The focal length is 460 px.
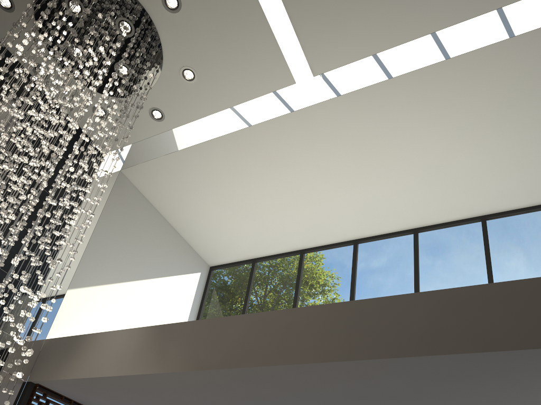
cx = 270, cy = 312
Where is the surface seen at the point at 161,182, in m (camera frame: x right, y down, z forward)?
(-1.53, -1.81, 6.37)

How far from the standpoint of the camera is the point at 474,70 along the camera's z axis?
4429 millimetres

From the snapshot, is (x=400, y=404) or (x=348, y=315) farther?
(x=400, y=404)

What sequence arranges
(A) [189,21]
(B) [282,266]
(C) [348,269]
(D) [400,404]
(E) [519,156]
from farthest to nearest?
(B) [282,266]
(C) [348,269]
(E) [519,156]
(A) [189,21]
(D) [400,404]

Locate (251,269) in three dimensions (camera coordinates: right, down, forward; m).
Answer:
(-0.32, -0.70, 7.49)

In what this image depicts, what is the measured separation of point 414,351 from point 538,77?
332 cm

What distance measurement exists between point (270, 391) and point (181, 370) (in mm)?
778

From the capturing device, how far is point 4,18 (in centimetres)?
467

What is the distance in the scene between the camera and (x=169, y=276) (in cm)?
697

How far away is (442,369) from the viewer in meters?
3.06

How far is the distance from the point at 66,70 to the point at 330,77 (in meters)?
2.53

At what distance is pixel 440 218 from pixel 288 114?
254 cm

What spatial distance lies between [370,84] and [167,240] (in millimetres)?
3718

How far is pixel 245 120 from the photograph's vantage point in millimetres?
5297

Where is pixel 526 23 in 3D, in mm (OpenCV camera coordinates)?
(2258, -2543, 4010)

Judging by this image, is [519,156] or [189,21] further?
[519,156]

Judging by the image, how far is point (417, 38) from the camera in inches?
167

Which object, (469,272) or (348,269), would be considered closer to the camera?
(469,272)

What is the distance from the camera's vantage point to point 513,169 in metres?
5.33

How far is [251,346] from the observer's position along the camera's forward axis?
363 centimetres

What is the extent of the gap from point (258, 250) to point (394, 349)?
463cm

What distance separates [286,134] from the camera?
5384mm

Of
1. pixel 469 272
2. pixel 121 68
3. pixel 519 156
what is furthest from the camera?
pixel 469 272
